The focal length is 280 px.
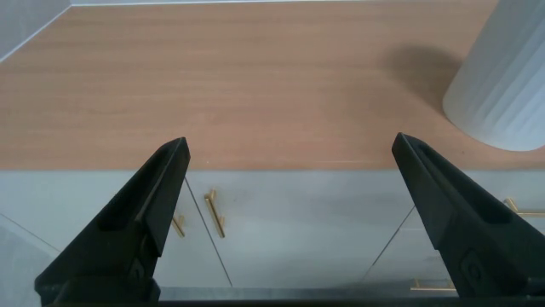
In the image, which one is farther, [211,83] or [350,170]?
[211,83]

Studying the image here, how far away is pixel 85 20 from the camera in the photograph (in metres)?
0.701

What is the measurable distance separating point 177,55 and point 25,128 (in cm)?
30.0

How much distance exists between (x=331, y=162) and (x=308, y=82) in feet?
0.639

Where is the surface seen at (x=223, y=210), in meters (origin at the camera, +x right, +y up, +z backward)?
(-0.096, -0.105, -0.544)

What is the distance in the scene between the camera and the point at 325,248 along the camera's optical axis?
73.8 centimetres

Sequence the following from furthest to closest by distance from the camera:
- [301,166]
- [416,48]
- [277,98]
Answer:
[416,48]
[277,98]
[301,166]

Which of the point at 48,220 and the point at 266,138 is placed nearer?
the point at 266,138

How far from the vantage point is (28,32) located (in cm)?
65.9

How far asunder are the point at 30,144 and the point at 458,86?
2.255 ft

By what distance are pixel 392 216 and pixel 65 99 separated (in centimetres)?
66.6

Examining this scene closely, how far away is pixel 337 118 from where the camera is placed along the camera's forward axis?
465mm

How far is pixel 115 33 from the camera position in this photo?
0.655 meters

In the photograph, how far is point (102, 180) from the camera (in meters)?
0.431

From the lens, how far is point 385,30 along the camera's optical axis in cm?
67.4

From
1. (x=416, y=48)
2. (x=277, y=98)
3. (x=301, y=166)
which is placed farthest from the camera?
(x=416, y=48)

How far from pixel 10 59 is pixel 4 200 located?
11.95 inches

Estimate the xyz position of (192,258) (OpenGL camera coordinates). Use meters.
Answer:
(-0.235, -0.299, -0.812)

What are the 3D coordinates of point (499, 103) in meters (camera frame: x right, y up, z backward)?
(0.314, 0.073, -0.382)

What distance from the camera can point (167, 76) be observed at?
54.1 centimetres

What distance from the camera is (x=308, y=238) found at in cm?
67.8

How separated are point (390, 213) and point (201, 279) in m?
0.759

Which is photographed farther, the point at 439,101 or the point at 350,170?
the point at 439,101
